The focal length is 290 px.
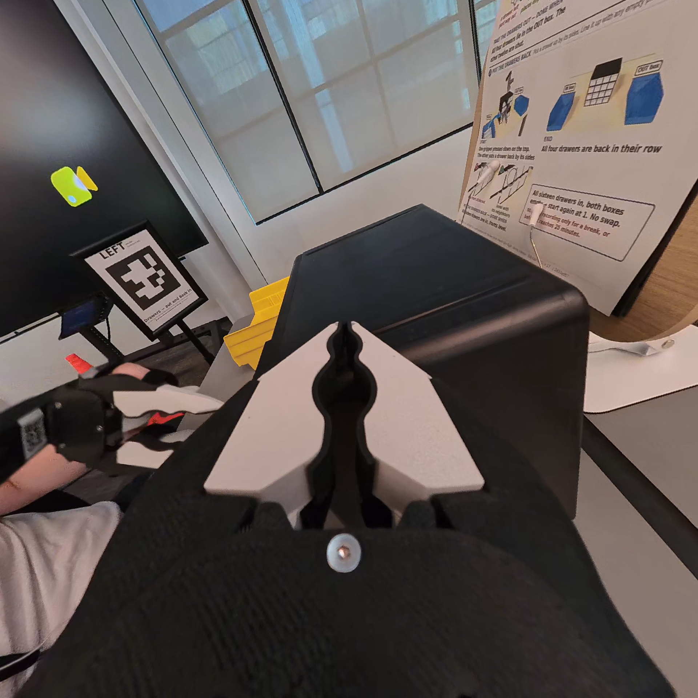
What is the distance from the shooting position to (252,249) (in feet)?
9.619

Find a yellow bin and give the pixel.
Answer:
(260,321)

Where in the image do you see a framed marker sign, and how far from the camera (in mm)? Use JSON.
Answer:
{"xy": [143, 279], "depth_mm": 943}

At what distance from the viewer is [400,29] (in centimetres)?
222.3

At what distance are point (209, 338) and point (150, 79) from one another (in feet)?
6.797

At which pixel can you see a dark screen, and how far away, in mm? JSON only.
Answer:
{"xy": [56, 113], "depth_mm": 1170}

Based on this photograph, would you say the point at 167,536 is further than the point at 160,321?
No

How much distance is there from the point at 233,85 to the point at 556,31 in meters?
2.984

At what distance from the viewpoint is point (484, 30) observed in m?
2.252

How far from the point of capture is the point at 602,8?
0.193 m

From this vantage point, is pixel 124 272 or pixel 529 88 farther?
pixel 124 272

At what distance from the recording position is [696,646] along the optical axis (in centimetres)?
16.9

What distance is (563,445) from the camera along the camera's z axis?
169 mm

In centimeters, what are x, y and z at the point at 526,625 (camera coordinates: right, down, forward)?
(2.6, 4.0, 4.2)

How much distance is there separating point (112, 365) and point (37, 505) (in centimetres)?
191.6

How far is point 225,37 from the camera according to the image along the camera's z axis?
7.156ft

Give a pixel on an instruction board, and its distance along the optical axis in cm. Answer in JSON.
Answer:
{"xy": [585, 151], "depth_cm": 21.5}

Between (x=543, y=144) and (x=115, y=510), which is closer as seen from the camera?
(x=543, y=144)

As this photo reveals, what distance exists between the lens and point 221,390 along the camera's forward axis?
2.008ft

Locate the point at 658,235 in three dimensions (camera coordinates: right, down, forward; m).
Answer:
(0.179, -0.066, 0.170)

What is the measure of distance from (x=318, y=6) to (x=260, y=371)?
3185 mm
